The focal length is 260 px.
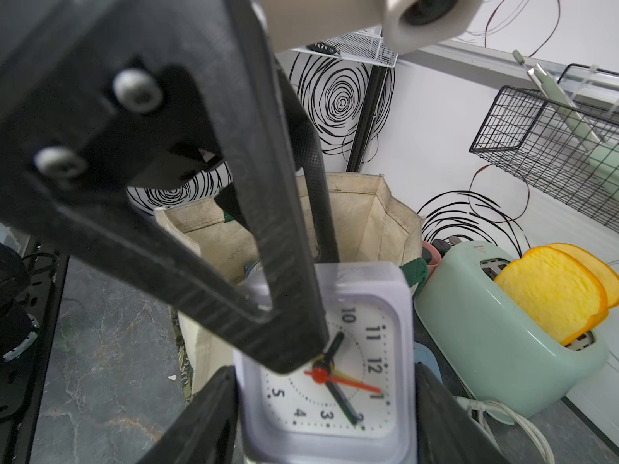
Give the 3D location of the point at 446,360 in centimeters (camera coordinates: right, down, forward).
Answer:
(23.7, 20.6, 43.5)

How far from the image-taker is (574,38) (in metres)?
0.39

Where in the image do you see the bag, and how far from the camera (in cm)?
(384, 217), 39.1 cm

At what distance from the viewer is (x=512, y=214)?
51.2 cm

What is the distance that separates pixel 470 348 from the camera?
0.39 metres

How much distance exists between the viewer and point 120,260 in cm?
6.0

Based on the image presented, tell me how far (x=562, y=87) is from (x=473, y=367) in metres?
0.43

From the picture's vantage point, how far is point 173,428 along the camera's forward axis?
0.07 m

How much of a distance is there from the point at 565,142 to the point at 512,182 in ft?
0.39

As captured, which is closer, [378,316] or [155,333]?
[378,316]

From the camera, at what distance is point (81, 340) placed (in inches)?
15.14

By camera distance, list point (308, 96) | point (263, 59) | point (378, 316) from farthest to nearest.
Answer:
point (308, 96)
point (378, 316)
point (263, 59)

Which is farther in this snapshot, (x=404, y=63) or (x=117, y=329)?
(x=404, y=63)

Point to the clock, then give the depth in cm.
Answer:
[360, 402], 7.9 cm

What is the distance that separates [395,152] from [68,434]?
2.685ft

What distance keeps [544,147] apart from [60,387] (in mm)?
775

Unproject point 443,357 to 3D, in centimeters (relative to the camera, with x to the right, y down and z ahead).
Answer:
(23.7, 20.6, 44.5)

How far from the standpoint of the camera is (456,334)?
1.361 feet

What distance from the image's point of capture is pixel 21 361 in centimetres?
34.4
